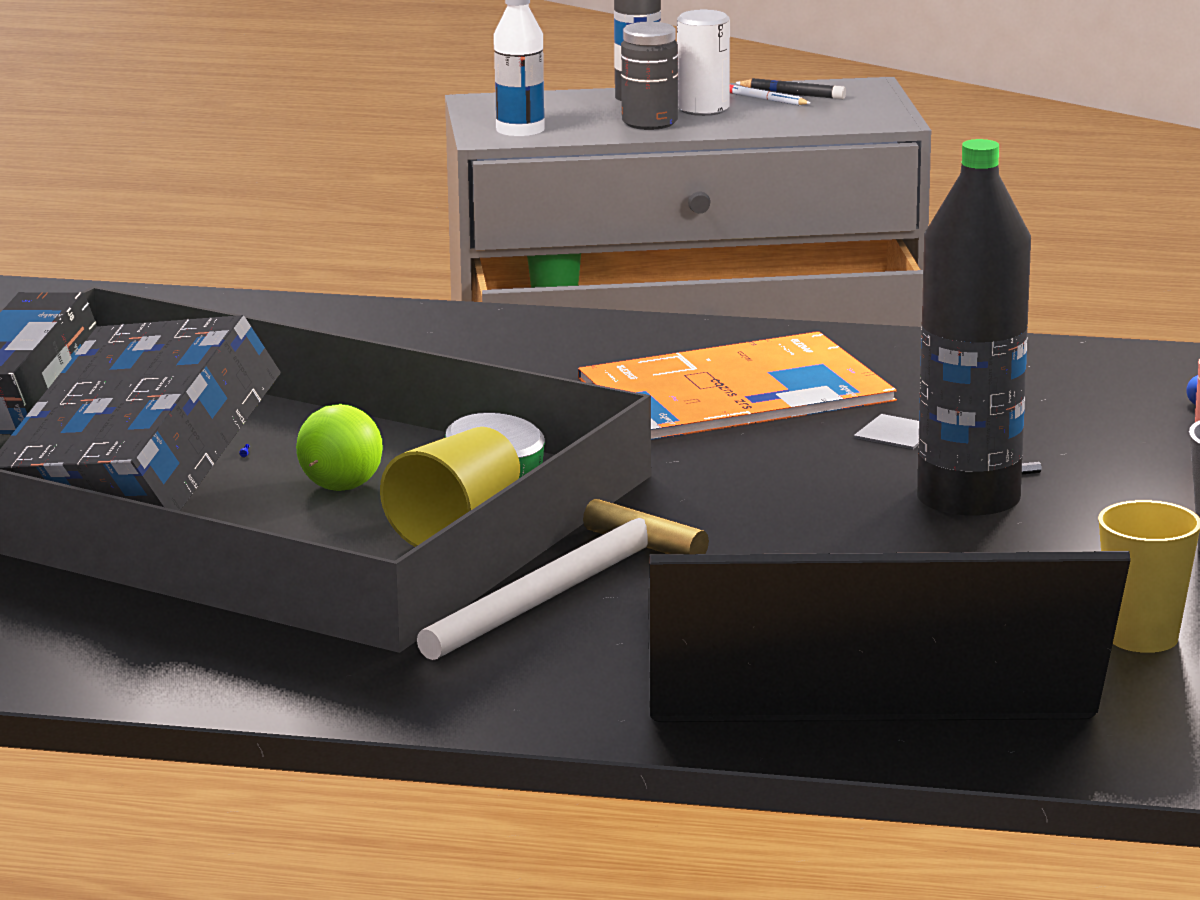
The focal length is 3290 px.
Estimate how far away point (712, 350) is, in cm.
310.6
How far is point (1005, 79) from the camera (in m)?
6.56
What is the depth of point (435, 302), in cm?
327.0
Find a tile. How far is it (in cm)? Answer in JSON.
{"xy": [891, 431], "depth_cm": 293.3}
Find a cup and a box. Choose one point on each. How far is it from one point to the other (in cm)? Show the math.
Cup: at (445, 481), depth ≈ 276.0 cm
Box: at (37, 347), depth ≈ 284.8 cm
Gap in the image plane ≈ 37.5 cm
Depth gap = 284.8 − 276.0 = 8.8 cm
Distance = √(gap in the image plane² + depth gap²) = √(37.5² + 8.8²) = 38.5 cm
